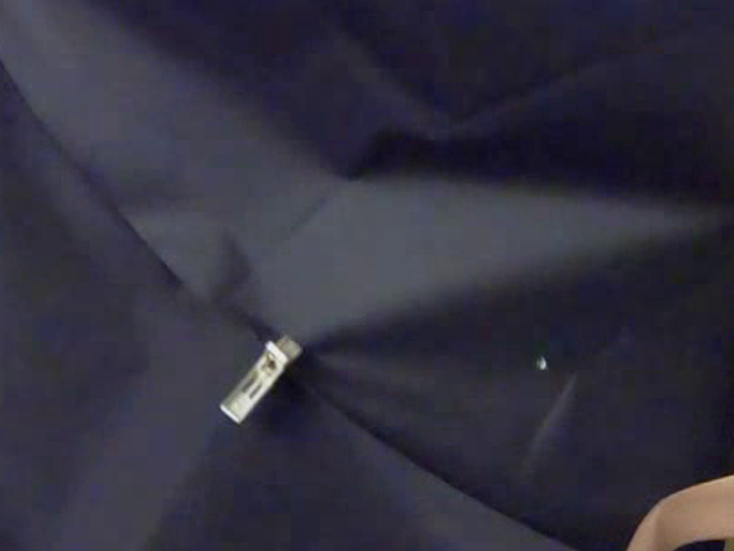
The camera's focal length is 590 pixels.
Need the camera-distance difference: the spot at pixel x=711, y=383 minus the spot at pixel x=555, y=130. (in cm) Answer: 11.2
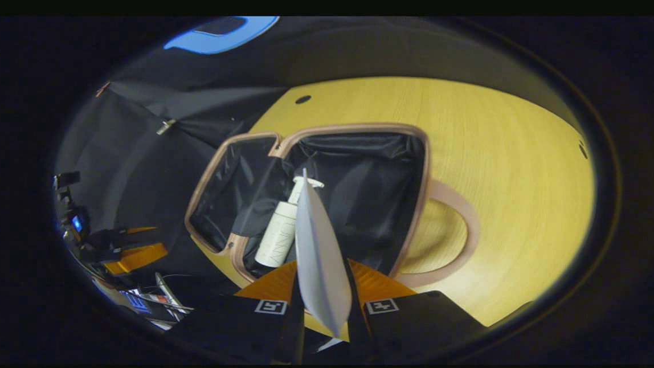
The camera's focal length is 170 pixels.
Need the camera-distance difference: the spot at pixel x=331, y=185 minus the spot at pixel x=272, y=298. (in cm) Answer: 21.5
